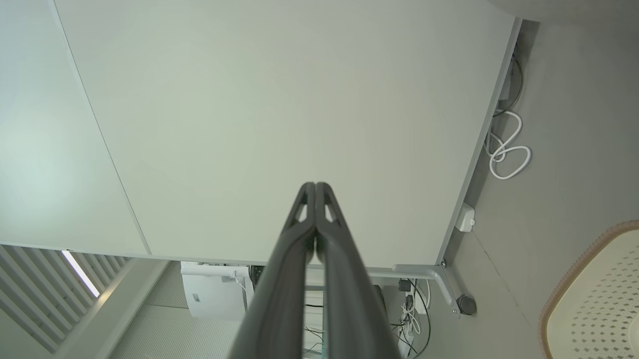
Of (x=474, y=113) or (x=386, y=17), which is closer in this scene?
(x=386, y=17)

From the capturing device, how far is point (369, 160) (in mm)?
761

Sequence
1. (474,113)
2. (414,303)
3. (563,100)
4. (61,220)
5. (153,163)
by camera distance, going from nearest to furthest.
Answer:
(563,100), (474,113), (153,163), (61,220), (414,303)

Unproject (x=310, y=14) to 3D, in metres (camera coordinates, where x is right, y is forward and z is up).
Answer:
(-0.022, 0.572, 0.389)

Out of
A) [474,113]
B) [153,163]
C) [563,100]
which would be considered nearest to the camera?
[563,100]

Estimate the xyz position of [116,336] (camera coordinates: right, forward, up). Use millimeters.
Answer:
(-2148, 2492, -1663)

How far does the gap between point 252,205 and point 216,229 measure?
18.9 centimetres

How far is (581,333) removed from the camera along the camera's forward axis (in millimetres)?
373

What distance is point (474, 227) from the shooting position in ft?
2.825

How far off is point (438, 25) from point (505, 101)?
0.320 meters

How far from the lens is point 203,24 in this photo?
0.585m

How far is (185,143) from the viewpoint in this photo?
2.438 feet

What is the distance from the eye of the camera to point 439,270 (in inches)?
38.08

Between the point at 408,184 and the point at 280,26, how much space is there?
58.0 cm

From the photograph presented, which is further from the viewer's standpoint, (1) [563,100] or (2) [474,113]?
(2) [474,113]

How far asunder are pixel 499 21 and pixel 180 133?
2.921 ft

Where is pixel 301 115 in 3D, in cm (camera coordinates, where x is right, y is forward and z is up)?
(-5.2, 69.5, 18.1)

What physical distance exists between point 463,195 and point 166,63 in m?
0.958

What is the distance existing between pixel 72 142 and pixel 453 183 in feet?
3.993

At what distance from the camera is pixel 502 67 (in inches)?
24.24

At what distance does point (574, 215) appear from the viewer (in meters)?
0.493

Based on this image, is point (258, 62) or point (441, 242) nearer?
point (258, 62)

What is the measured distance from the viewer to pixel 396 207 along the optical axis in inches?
33.34
